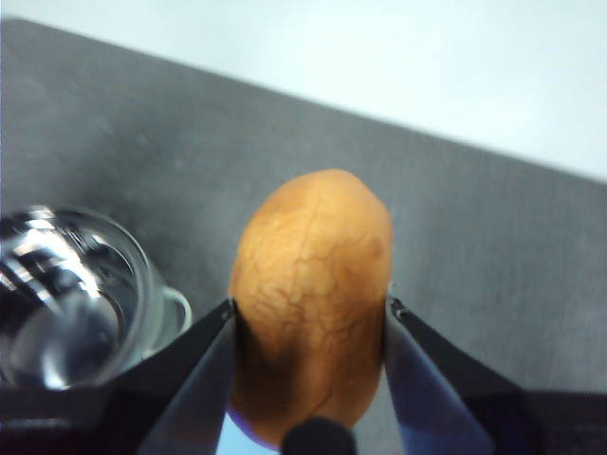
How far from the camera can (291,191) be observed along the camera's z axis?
129 mm

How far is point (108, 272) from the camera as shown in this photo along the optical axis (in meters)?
0.517

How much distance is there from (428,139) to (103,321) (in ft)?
1.898

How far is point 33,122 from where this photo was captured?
0.698m

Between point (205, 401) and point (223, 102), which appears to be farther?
point (223, 102)

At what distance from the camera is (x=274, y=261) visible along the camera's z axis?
0.373 ft

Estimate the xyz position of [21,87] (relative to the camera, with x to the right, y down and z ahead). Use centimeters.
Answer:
(-49.9, -23.9, 73.8)

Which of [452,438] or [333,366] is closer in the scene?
[452,438]

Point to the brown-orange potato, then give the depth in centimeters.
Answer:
(313, 285), 11.0 centimeters

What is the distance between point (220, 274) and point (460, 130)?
18.82 inches

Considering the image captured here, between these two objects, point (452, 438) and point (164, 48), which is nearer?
point (452, 438)

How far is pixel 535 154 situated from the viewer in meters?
0.740

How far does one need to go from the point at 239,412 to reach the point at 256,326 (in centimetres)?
2.7

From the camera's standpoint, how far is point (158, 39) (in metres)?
0.790

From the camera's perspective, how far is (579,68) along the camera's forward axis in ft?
1.977

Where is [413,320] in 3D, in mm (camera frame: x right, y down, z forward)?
(28, 25, 115)

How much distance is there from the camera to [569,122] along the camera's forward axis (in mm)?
672

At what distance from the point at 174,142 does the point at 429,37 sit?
1.405ft
